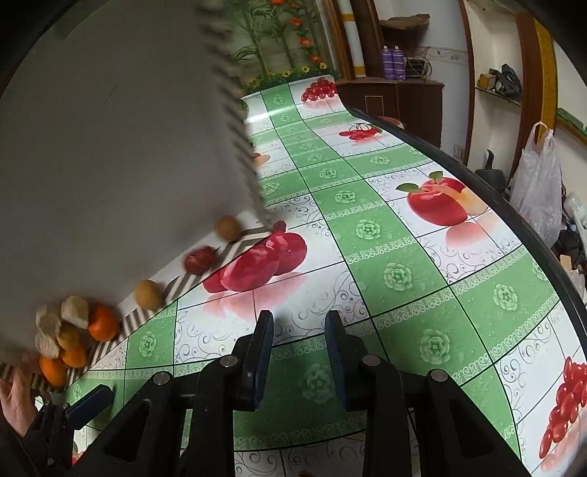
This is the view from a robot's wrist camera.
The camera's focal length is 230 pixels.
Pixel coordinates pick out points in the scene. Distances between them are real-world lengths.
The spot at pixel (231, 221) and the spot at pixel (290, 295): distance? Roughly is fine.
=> A string stretched from the spot at pixel (231, 221) to the spot at pixel (290, 295) would measure 3 inches.
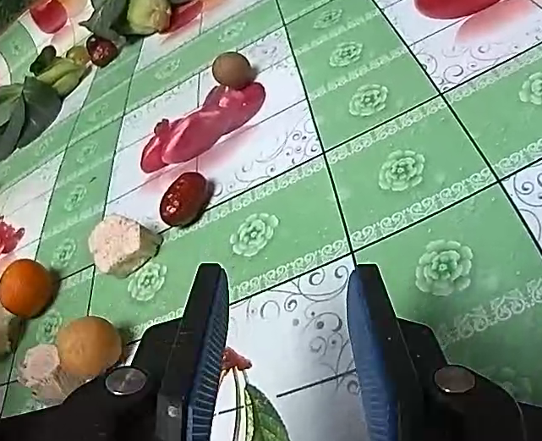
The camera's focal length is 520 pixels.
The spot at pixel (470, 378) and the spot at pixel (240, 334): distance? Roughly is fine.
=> A string stretched from the spot at pixel (470, 378) to the spot at pixel (240, 334) would measure 5 inches.
